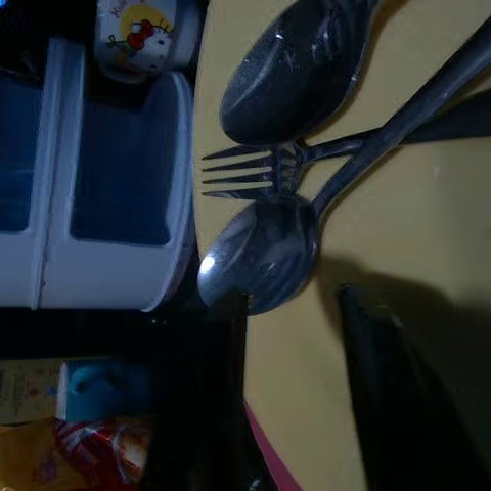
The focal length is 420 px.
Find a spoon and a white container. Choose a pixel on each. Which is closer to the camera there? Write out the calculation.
Spoon: at (297, 74), depth ≈ 12.5 cm
White container: at (25, 237), depth ≈ 29.6 cm
Compare the depths: 12.5 < 29.6
Closer to the camera: spoon
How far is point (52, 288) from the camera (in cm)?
32.7
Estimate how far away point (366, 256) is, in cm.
11.5
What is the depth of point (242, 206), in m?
0.176
